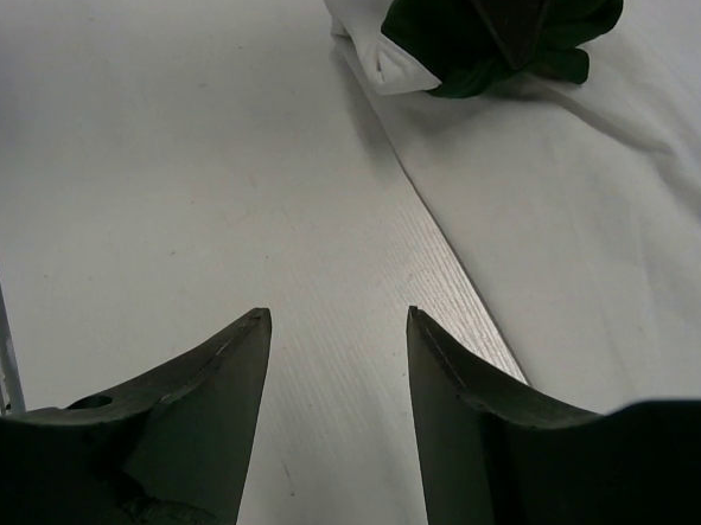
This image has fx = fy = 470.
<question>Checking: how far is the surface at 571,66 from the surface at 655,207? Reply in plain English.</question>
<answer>Best guess: 10.6 cm.</answer>
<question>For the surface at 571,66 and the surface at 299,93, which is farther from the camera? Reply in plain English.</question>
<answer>The surface at 299,93 is further away.</answer>
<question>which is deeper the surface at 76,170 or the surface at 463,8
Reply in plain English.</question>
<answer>The surface at 76,170, I'd say.</answer>
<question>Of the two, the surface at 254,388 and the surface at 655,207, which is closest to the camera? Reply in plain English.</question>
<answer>The nearer one is the surface at 254,388.</answer>
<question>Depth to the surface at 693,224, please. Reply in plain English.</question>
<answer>It's 28.5 cm away.</answer>
